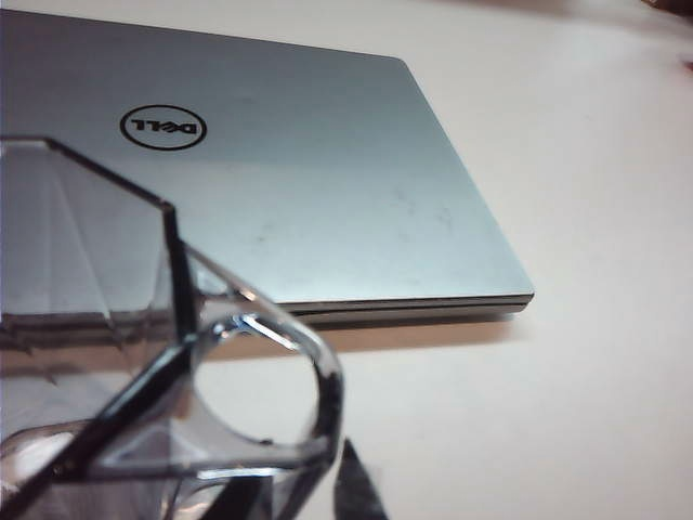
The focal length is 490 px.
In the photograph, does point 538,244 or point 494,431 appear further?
point 538,244

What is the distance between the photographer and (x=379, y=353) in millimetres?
204

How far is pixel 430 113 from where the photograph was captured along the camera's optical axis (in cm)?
32.1

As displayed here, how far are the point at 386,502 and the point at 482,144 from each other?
25.9 cm

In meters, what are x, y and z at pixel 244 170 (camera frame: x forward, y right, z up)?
(0.237, -0.054, 0.044)

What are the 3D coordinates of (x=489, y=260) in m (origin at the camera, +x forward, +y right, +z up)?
(0.232, 0.063, 0.000)

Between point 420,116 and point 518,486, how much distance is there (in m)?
0.22

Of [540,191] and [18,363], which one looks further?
[540,191]

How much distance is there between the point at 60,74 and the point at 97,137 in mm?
61

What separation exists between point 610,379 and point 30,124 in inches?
11.36

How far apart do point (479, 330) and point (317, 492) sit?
104 mm

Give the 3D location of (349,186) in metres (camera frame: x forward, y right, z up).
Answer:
(0.247, -0.003, 0.037)

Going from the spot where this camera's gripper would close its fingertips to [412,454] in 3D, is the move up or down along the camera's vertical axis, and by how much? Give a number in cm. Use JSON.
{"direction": "down", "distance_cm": 3.1}

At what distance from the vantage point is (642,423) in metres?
0.21

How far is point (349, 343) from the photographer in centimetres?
20.4

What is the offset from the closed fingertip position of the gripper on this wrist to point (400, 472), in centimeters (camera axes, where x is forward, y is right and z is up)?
(7.6, 2.5, -3.6)

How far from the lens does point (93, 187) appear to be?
0.20m

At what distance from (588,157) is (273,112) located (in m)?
0.24

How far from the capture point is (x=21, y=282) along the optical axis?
0.17 metres

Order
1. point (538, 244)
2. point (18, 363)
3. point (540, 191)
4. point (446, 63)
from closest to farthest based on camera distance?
point (18, 363) < point (538, 244) < point (540, 191) < point (446, 63)

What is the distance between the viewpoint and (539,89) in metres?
0.44

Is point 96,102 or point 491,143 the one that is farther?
point 491,143

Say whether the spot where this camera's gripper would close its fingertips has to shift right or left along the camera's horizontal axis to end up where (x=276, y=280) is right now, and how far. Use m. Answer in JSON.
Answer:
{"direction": "left", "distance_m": 0.022}

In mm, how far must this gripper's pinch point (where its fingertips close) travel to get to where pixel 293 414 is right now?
86

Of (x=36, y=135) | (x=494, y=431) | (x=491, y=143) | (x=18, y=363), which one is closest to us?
(x=18, y=363)

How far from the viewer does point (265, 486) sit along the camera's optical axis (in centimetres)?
8.3

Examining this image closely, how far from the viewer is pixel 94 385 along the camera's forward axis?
0.517ft
